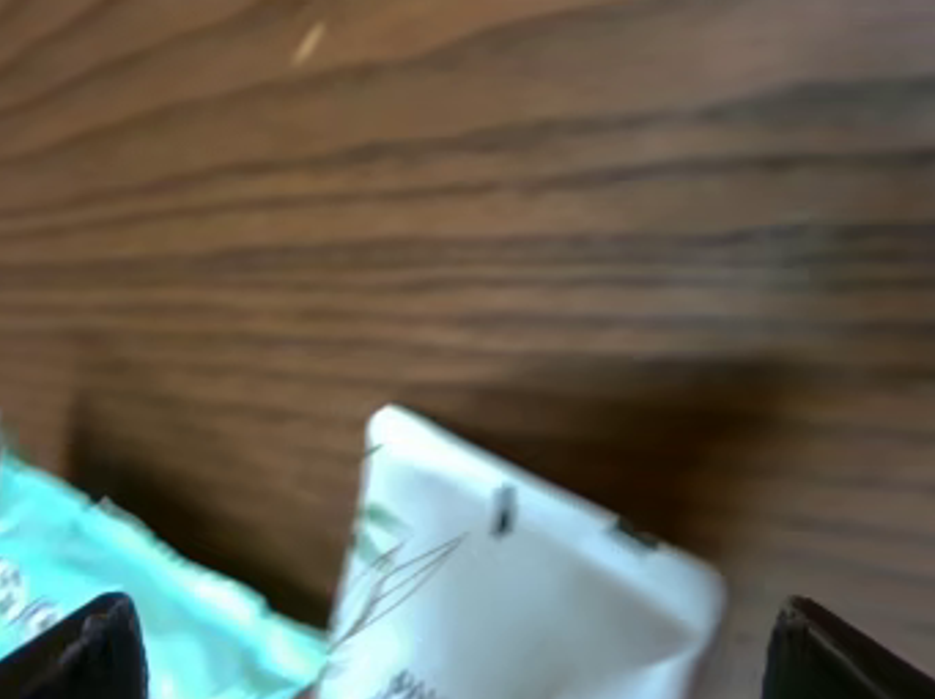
Q1. Tell me whether the green packet at (58, 546) sits left of the fingers. True or false?
A1. true

Q2. What is the projected distance from the fingertips to the green packet at (58, 546) along the approach direction? [m]
A2. 0.067 m

